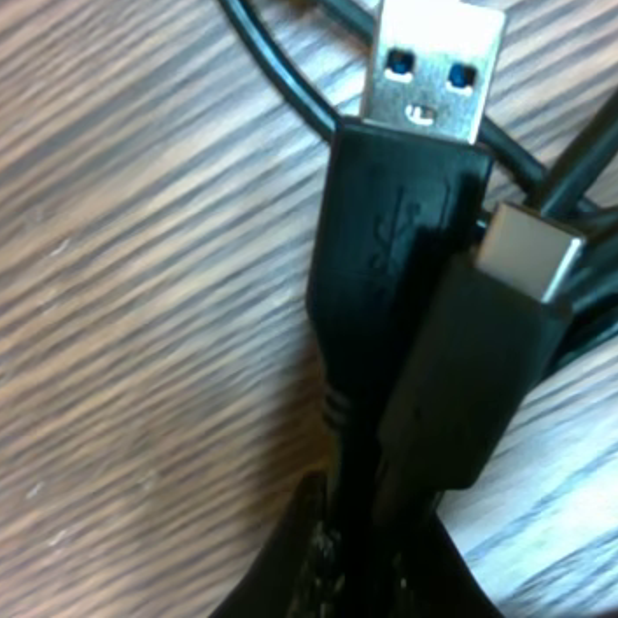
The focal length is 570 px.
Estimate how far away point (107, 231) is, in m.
0.10
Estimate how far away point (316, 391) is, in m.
0.10
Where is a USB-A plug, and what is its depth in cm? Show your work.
Pixel: (426, 67)
Endpoints: (374, 53), (491, 76)
Span in pixels = sqrt((491 - 374)**2 + (76 - 53)**2) = 119 px
Actual span ~ 1.3 cm
Distance = focal length * actual span / span in pixels = 570 * 1.3 / 119 = 6.2 cm
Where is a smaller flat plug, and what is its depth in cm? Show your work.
Pixel: (522, 251)
Endpoints: (412, 346), (520, 400)
Span in pixels = sqrt((520 - 412)**2 + (400 - 346)**2) = 121 px
Actual span ~ 1.3 cm
Distance = focal length * actual span / span in pixels = 570 * 1.3 / 121 = 6.1 cm
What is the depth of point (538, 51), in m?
0.09
